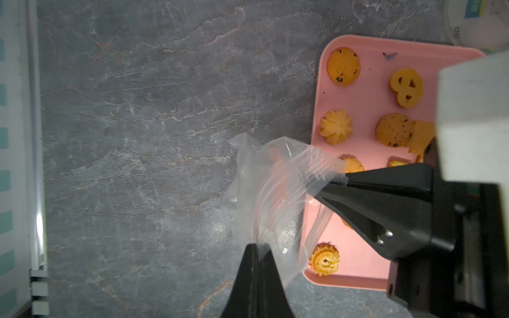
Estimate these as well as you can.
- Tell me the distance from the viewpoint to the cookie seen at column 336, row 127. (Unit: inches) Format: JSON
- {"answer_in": 9.0}
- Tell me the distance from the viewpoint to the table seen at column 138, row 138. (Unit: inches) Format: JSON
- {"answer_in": 9.5}
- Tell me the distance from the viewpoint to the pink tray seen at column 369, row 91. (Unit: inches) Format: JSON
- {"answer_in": 9.2}
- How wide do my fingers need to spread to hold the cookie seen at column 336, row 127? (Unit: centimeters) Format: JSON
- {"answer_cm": 4.0}
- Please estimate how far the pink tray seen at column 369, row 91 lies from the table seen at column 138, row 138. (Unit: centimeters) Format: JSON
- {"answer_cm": 31.5}
